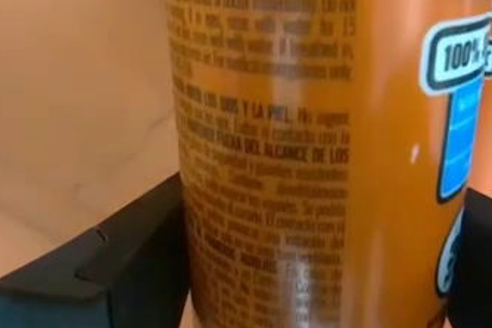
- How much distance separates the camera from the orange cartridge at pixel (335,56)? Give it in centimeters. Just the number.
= 5.9
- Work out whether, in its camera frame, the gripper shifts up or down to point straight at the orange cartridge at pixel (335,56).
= up
